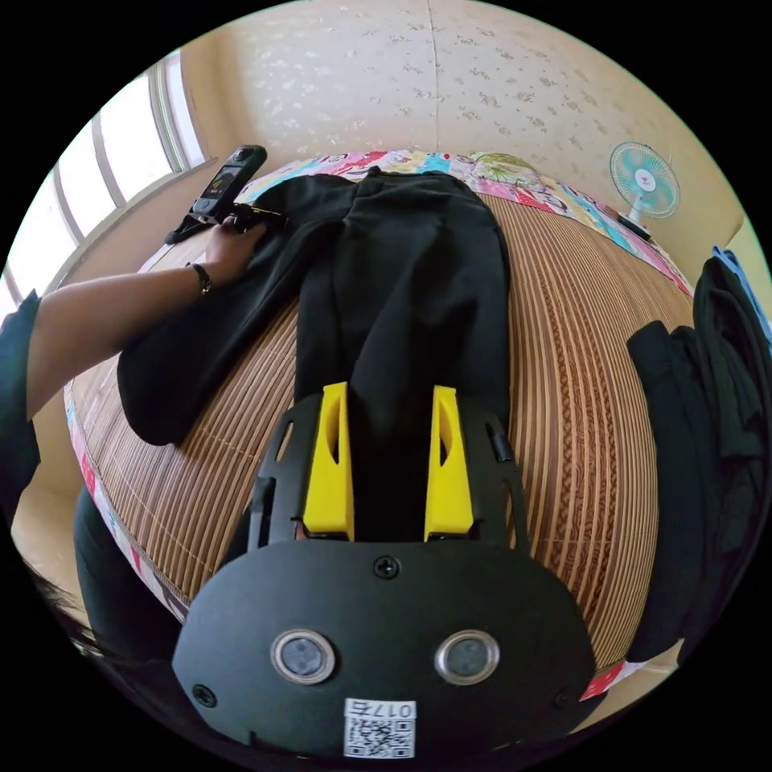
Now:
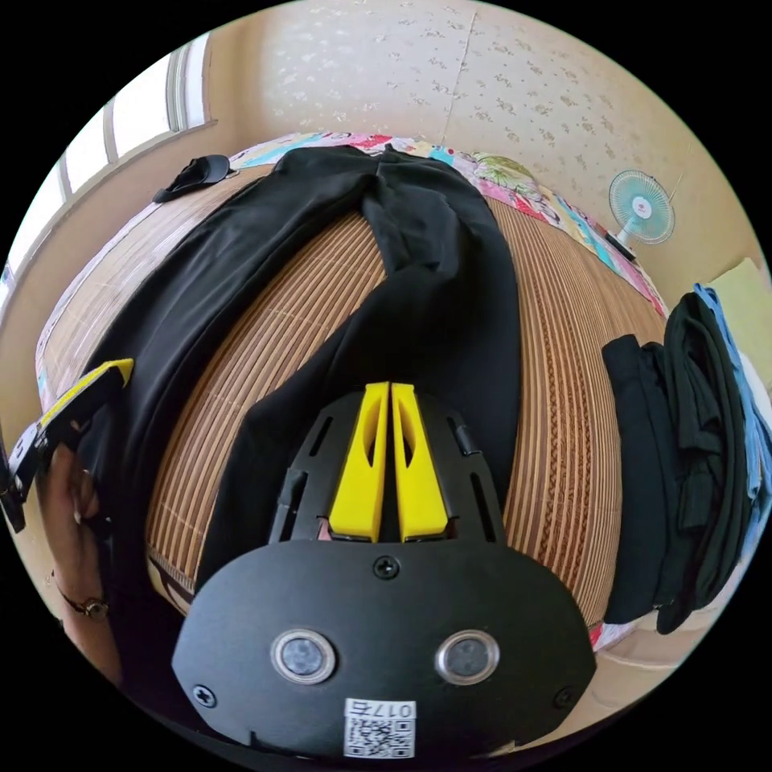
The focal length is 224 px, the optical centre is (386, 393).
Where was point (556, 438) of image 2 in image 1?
[570, 463]
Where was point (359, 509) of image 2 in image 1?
moved
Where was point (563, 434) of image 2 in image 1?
[579, 457]
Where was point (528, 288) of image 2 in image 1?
[534, 286]
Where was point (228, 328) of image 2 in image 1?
[224, 369]
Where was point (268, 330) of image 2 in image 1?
[257, 369]
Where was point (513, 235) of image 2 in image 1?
[515, 231]
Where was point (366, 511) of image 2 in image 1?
moved
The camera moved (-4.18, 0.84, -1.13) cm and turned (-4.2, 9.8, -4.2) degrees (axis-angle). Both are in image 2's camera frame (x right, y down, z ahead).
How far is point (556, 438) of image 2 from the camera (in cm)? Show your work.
Same point in image 1: (570, 463)
Lens distortion: too large to triangulate
Depth by eye ≈ 15.8 cm
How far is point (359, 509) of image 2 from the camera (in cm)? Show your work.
Same point in image 1: it moved, so can't triangulate
Depth by eye ≈ 6.3 cm
